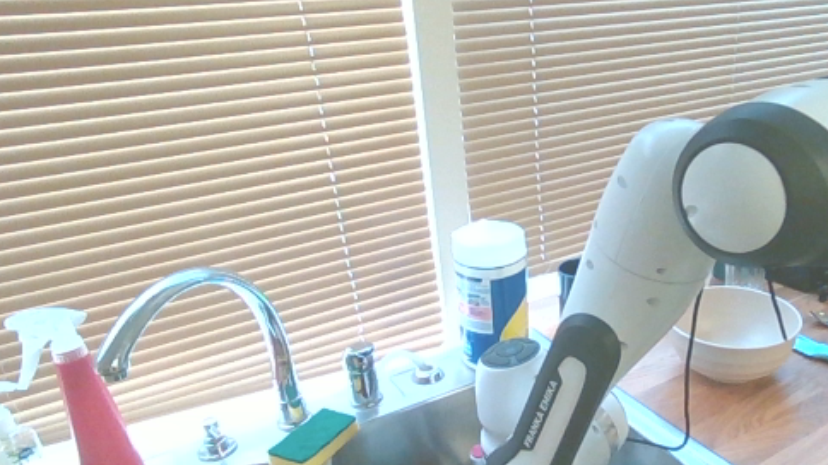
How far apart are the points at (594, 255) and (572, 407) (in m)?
0.14
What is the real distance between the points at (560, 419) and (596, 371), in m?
0.06
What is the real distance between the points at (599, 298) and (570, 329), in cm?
3.6
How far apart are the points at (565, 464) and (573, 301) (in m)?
0.15
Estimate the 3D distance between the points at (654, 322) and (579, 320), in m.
0.06
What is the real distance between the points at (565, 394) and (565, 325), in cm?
6.2
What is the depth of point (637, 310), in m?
0.56
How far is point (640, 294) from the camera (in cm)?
56.1
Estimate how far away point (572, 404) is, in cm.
59.4
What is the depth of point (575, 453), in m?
0.61
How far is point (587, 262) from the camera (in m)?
0.59
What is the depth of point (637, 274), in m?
0.56
